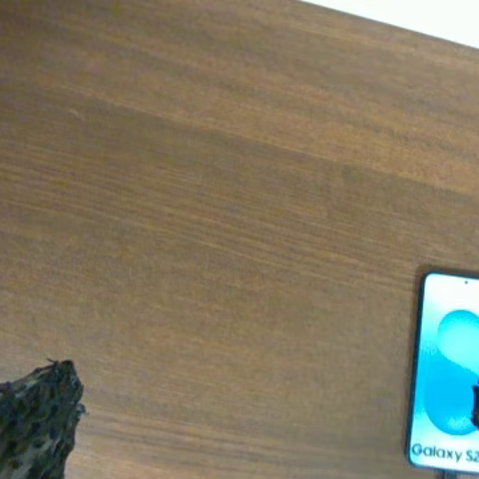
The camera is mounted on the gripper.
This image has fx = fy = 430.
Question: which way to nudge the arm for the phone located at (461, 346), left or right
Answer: Right

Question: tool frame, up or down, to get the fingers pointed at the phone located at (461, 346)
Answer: Down

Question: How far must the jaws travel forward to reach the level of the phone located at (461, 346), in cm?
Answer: 21.7 cm

